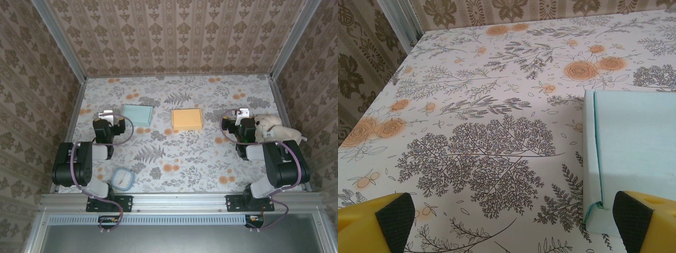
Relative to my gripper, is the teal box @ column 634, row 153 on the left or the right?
right
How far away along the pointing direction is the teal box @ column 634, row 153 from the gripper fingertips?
4 centimetres
